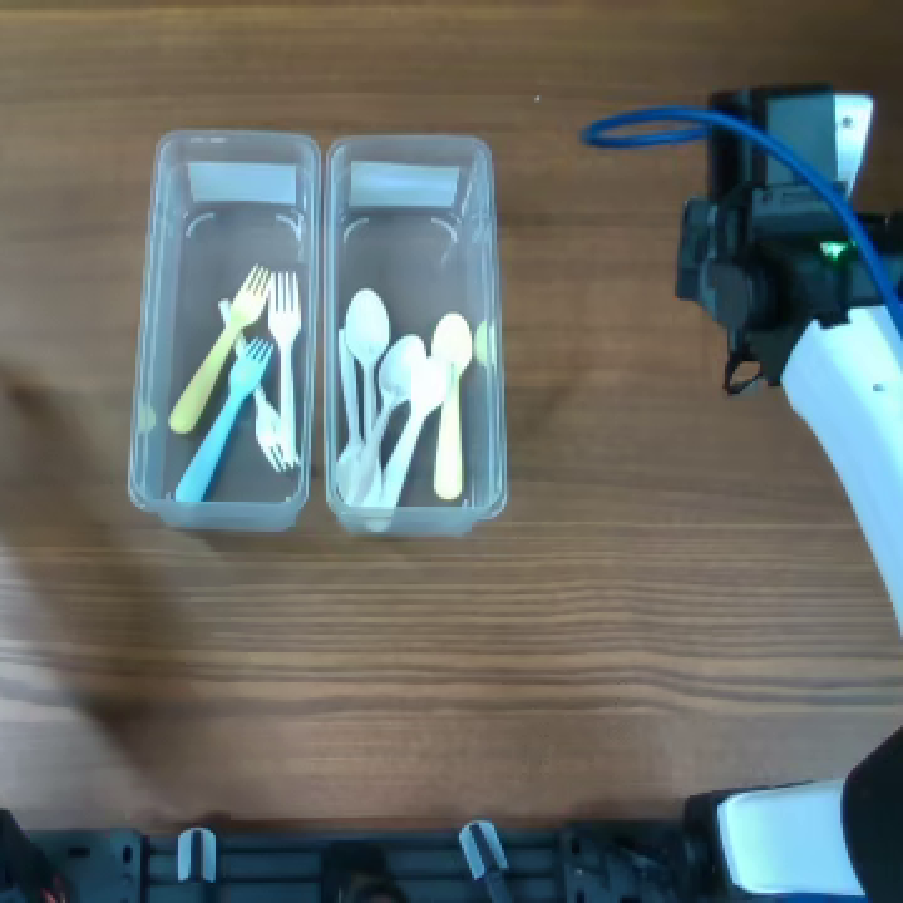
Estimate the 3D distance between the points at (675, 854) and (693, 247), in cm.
38.8
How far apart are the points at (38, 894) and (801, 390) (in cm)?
54.7
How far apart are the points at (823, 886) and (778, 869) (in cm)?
5.2
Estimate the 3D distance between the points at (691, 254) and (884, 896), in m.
0.415
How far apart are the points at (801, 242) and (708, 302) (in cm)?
9.0
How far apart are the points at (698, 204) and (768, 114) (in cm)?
16.8
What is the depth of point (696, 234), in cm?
73.8
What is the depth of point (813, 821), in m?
0.572
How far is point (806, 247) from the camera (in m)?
0.534
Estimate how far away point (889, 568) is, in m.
0.484
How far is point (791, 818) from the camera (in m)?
0.599
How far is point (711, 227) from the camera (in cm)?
71.3
